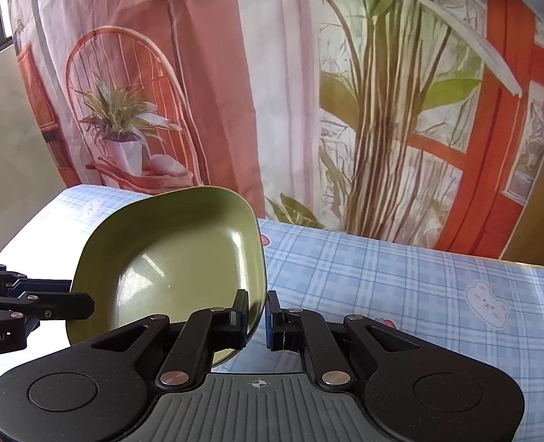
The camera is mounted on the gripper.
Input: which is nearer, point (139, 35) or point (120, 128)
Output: When point (139, 35) and point (120, 128) are compared by distance to the camera, the closer is point (139, 35).
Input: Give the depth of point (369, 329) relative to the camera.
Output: From the lens, point (369, 329) is about 8.1 centimetres away.
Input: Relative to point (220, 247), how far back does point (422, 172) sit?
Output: The depth of point (422, 172) minus the depth of point (220, 247) comes out to 10.9 centimetres.
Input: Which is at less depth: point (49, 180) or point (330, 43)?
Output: In this photo, of point (49, 180) and point (330, 43), the one closer to the camera is point (330, 43).
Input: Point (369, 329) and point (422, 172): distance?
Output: From point (369, 329) to point (422, 172) it is 28.8 centimetres.
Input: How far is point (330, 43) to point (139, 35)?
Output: As the crow flies, point (330, 43) to point (139, 35) is 30.1 centimetres.
